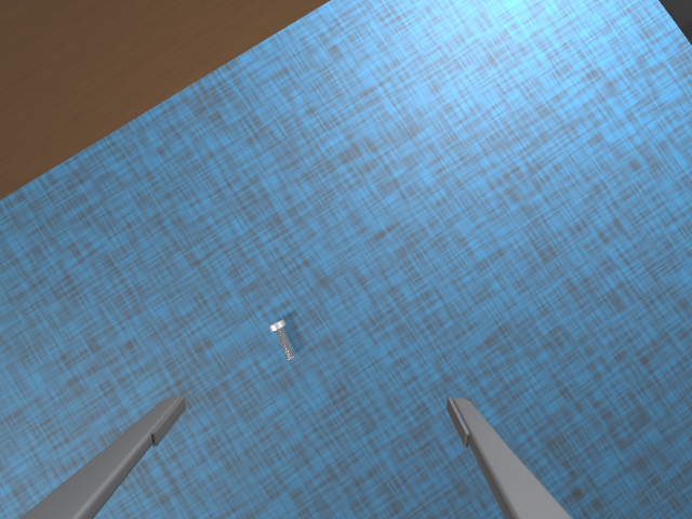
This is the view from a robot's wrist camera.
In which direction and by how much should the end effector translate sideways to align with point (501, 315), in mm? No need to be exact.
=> Right by 162 millimetres
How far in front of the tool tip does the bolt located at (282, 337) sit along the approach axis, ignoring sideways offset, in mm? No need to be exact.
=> 176 millimetres
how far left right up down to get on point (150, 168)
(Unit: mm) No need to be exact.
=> Left by 189 millimetres; up by 92 millimetres
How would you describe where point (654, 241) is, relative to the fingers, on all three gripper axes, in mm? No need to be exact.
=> Right by 321 millimetres; up by 19 millimetres; forward by 218 millimetres
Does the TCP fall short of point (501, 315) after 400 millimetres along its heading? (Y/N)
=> N
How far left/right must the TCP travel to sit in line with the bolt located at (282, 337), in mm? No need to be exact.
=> Left by 52 millimetres
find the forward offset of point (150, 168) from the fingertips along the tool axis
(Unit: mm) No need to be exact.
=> 226 millimetres
